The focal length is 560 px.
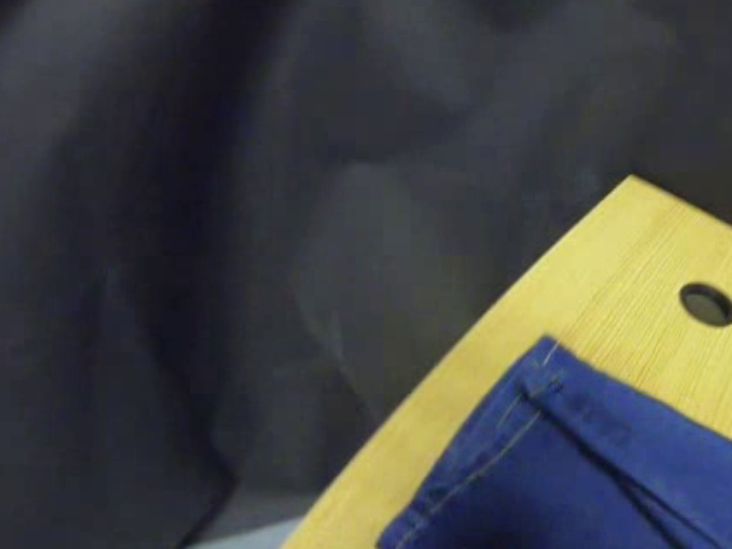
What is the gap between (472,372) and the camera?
33.2 cm

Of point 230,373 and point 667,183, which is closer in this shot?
point 667,183

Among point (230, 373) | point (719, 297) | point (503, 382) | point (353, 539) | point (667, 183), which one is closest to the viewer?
point (353, 539)

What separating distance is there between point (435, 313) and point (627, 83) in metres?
0.369

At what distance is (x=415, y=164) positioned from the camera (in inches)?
23.17

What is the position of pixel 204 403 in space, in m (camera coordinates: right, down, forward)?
(-0.245, 0.182, 0.754)

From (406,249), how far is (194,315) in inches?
10.79

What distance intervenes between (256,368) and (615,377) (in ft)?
1.806

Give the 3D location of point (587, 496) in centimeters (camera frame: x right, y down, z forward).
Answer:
(11.1, 13.5, 25.5)

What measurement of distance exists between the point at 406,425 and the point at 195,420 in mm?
547

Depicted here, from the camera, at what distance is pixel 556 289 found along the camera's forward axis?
0.394 metres

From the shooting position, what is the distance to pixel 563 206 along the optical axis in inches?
22.41

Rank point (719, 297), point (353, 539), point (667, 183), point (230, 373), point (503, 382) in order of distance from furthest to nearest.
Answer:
point (230, 373), point (667, 183), point (719, 297), point (503, 382), point (353, 539)

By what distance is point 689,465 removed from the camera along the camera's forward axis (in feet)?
0.859

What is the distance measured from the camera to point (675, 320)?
1.211ft

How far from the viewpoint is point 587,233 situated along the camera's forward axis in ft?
1.481

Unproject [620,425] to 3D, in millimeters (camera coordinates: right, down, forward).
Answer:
(146, 102, 287)

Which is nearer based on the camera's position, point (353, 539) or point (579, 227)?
point (353, 539)

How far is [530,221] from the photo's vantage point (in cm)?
58.9

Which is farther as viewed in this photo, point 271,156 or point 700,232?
point 271,156

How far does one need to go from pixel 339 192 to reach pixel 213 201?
14.3cm

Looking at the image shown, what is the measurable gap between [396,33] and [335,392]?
1.803 ft

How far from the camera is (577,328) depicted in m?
0.361
